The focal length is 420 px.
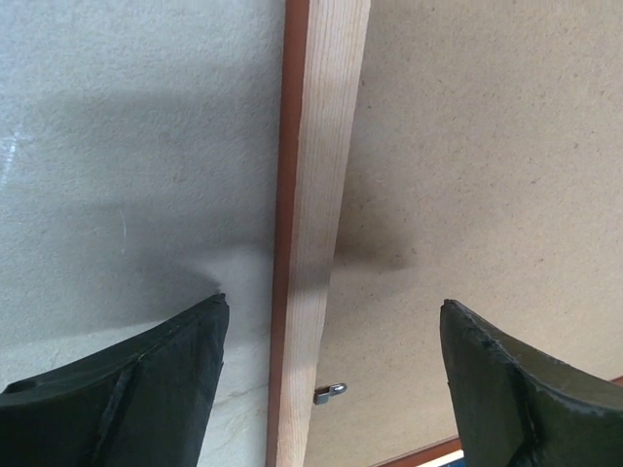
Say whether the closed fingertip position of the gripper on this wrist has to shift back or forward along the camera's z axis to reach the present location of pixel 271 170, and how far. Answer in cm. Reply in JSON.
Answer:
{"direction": "back", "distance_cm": 1.9}

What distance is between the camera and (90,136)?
109 millimetres

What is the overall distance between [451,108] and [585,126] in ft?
0.22

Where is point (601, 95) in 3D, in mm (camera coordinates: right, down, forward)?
(110, -53, 147)

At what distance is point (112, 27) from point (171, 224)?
5.4 cm

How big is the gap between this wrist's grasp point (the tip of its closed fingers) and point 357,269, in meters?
0.02

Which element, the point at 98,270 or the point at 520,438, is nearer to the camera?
the point at 520,438

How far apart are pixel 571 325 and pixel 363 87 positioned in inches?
8.90

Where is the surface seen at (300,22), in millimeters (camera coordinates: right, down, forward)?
(-2, -49, 99)

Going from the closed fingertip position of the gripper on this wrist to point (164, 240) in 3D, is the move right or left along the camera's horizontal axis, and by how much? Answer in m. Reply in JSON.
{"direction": "left", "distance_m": 0.053}

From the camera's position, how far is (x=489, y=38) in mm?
122

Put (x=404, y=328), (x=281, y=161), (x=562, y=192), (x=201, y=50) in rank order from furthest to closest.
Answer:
1. (x=404, y=328)
2. (x=562, y=192)
3. (x=281, y=161)
4. (x=201, y=50)

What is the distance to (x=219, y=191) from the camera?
5.04 inches

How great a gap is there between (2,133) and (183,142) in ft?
0.13

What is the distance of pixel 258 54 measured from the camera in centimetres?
10.9

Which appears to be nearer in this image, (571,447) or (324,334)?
(571,447)

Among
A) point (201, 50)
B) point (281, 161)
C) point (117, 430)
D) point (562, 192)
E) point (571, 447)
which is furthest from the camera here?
point (562, 192)

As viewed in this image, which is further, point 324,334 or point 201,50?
point 324,334

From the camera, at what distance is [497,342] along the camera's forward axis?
0.312ft

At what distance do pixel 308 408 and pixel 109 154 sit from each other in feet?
0.44

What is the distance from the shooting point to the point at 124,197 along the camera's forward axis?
0.12 metres

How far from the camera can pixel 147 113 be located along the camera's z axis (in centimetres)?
11.0

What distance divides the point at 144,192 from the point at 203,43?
44 mm

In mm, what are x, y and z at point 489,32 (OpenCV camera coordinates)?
(54, -61, 122)

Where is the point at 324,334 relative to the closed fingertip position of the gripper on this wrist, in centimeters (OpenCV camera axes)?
(-0.2, 1.7, 3.1)

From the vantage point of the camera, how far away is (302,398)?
18.1 centimetres

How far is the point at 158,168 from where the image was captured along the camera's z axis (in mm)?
119
